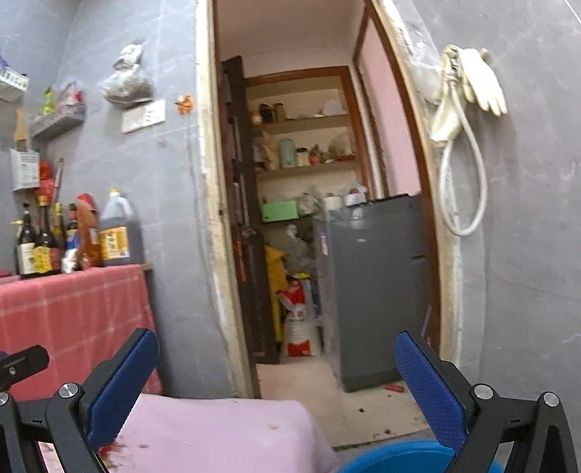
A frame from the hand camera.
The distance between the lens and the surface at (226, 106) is 1.65 meters.
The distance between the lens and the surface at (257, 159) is 2.05 meters.
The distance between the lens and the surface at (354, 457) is 0.73 meters.
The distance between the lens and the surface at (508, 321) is 0.62 meters.
